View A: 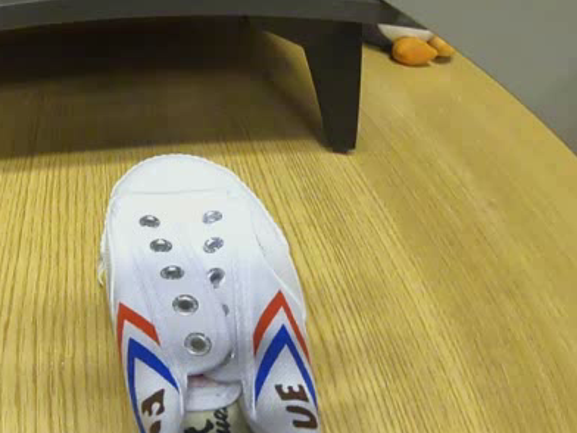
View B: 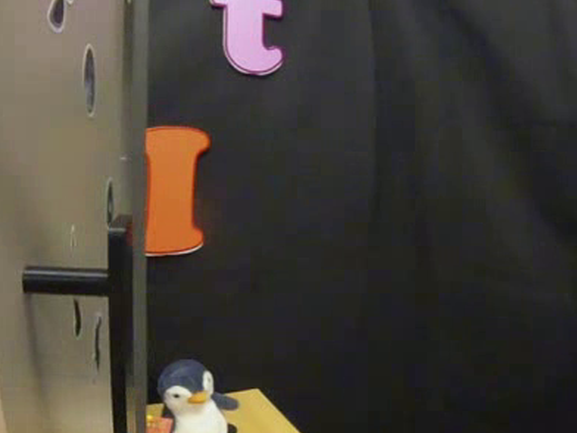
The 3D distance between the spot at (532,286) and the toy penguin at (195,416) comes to 71.6 cm.
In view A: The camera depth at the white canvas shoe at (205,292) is 14.9 cm.
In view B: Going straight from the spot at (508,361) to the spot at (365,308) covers 41.0 cm.
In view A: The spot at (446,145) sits 34.5 cm from the camera.
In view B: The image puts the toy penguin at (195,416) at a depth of 73.5 cm.
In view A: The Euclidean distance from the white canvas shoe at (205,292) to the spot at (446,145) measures 26.0 cm.
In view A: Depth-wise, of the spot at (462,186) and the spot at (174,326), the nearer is the spot at (174,326).
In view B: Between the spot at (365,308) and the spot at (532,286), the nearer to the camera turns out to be the spot at (532,286).
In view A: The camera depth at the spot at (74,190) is 23.7 cm.
